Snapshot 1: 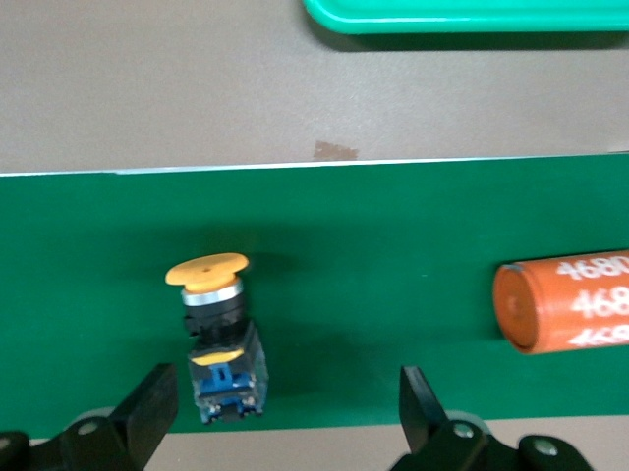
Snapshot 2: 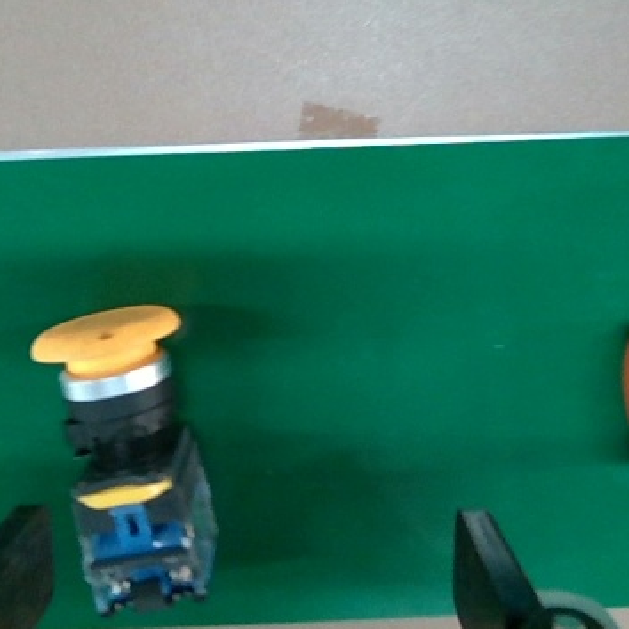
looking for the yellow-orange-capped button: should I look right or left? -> left
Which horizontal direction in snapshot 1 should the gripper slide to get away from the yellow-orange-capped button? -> right
